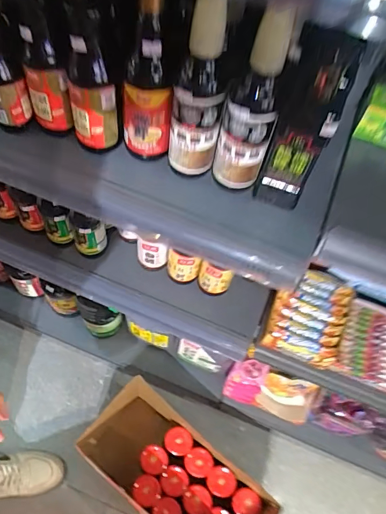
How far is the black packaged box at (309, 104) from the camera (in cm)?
50.2
